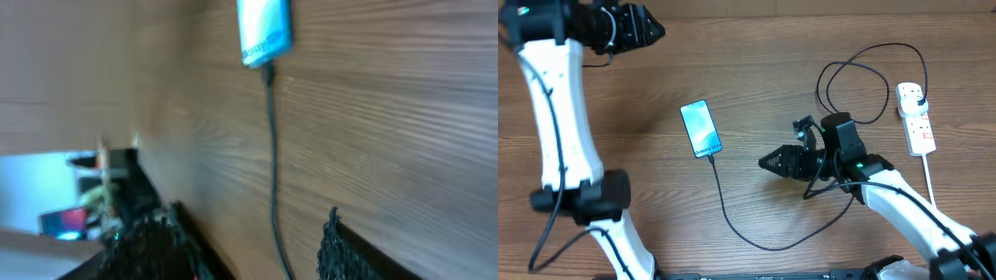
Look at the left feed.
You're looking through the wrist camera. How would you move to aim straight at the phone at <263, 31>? Right by 0.016 m, up by 0.065 m
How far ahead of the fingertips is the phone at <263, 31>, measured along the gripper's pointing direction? 0.198 m
